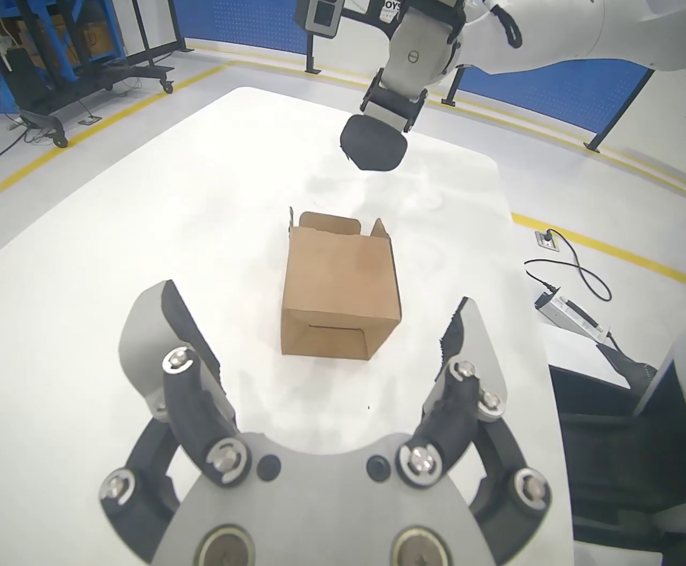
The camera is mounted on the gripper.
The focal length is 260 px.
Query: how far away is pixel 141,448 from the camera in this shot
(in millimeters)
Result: roughly 71mm
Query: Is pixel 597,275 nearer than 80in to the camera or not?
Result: yep
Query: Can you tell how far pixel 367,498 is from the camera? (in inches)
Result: roughly 2.1in
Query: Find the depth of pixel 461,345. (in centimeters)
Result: roughly 9.3cm
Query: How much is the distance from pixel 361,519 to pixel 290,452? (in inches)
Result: roughly 0.8in
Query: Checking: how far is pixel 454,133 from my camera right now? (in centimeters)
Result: roughly 208.2cm
